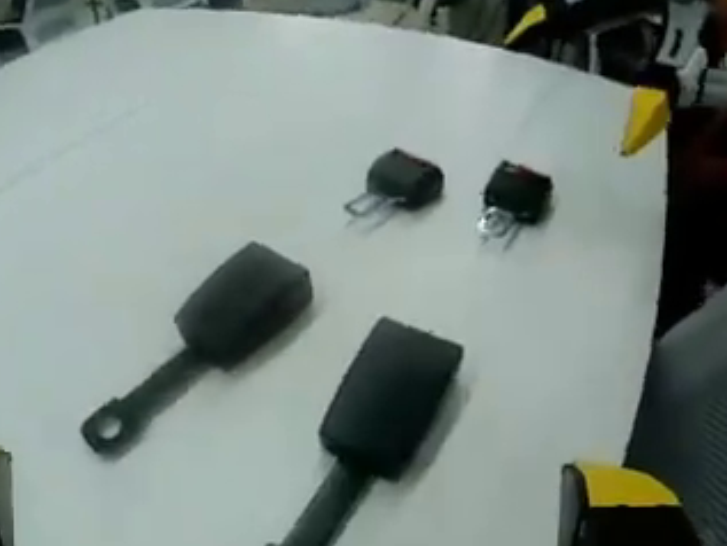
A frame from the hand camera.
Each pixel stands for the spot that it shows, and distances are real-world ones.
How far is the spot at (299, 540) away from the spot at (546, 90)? 22.5 inches
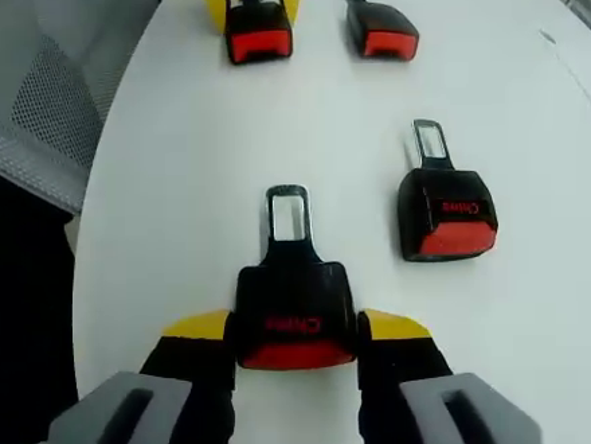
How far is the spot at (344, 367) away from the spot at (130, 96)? 9.6 inches
